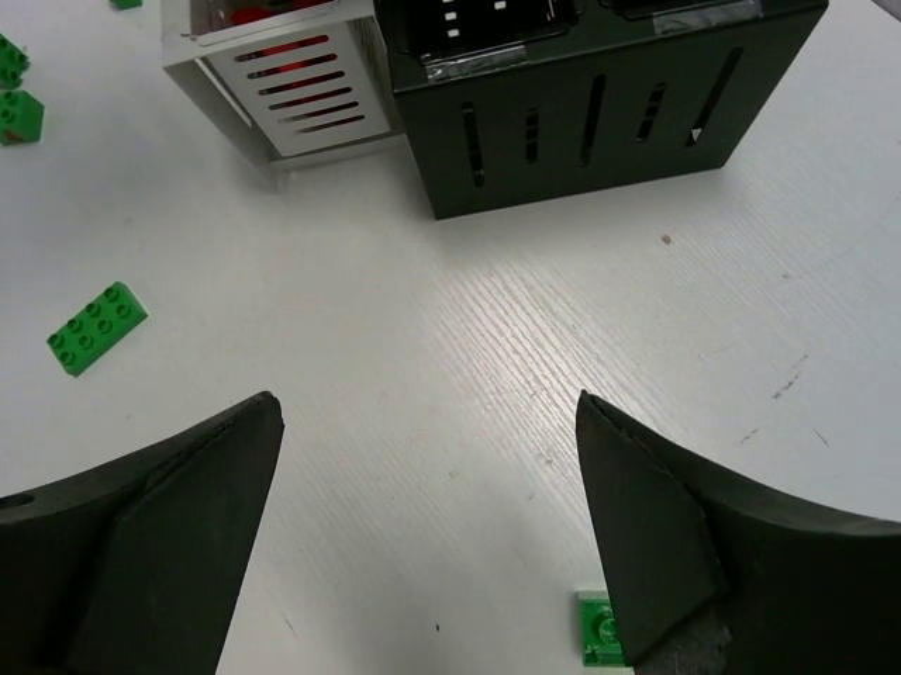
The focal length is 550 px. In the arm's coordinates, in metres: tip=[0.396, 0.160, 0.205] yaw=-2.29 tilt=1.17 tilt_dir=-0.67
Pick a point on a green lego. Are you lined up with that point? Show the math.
Green lego: pixel (107, 319)
Spot straight below the gripper: (473, 460)
Gap right in the picture ≈ -0.249 m
Gap up in the picture ≈ 0.092 m
Picture right, in the arm's axes = (cos(yaw), sin(yaw)) = (cos(-2.29), sin(-2.29)) = (-0.659, -0.752)
Picture up, in the arm's axes = (-sin(yaw), cos(yaw)) = (0.752, -0.659)
Move = gap right * picture right + gap up * picture up = -0.249 * (-0.659, -0.752) + 0.092 * (0.752, -0.659) = (0.233, 0.127) m
New position = tip + move = (0.396, 0.160) + (0.233, 0.127) = (0.629, 0.287) m
Length of the move = sqrt(0.233^2 + 0.127^2) = 0.265 m
Lined up (within 0.02 m)? 0.265 >= 0.02, so no
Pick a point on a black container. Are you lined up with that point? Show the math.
Black container: pixel (532, 99)
Spot straight below the gripper: (473, 460)
Gap right in the picture ≈ 0.036 m
Gap up in the picture ≈ 0.159 m
Picture right, in the arm's axes = (cos(yaw), sin(yaw)) = (cos(-2.29), sin(-2.29)) = (-0.659, -0.752)
Picture up, in the arm's axes = (-sin(yaw), cos(yaw)) = (0.752, -0.659)
Move = gap right * picture right + gap up * picture up = 0.036 * (-0.659, -0.752) + 0.159 * (0.752, -0.659) = (0.096, -0.132) m
New position = tip + move = (0.396, 0.160) + (0.096, -0.132) = (0.492, 0.028) m
Length of the move = sqrt(0.096^2 + (-0.132)^2) = 0.163 m
Lined up (within 0.02 m)? 0.163 >= 0.02, so no
